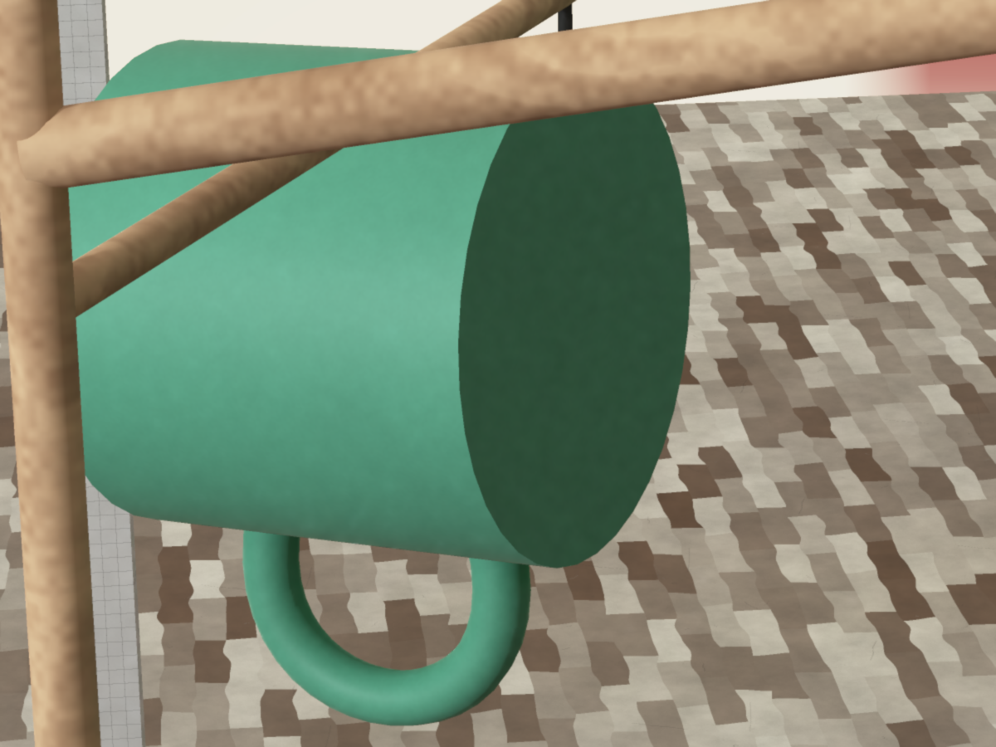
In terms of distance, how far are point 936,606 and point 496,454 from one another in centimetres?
248.2

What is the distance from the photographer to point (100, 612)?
2283 millimetres

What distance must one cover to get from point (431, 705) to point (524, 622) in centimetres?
2.4

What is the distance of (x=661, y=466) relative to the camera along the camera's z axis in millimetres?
3338

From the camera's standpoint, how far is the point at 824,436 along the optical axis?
11.181 ft

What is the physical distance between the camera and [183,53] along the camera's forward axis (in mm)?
598

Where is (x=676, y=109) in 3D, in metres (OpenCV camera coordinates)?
(0.230, -0.342, 4.585)

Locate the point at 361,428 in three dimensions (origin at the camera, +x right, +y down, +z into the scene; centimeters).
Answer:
(-2.1, 0.9, 55.7)

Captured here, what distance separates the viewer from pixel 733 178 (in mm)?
4272

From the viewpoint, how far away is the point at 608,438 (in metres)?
0.593

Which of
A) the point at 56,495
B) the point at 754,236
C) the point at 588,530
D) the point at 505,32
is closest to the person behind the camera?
the point at 56,495

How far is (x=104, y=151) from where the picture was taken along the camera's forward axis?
427 mm

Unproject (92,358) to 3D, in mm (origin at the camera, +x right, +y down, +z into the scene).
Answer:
(-66, -2, 578)

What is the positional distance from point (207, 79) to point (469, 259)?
0.067m

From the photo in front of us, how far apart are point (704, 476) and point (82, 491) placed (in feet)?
9.428

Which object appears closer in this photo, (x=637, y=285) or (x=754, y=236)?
(x=637, y=285)

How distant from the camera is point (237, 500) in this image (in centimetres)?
58.4

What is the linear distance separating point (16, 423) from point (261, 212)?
0.412ft

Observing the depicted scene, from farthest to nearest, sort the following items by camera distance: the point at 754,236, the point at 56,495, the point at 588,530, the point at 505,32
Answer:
the point at 754,236
the point at 588,530
the point at 505,32
the point at 56,495

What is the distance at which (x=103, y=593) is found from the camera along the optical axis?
227.9 centimetres

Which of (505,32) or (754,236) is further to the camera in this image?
(754,236)

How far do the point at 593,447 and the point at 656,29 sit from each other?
0.182m
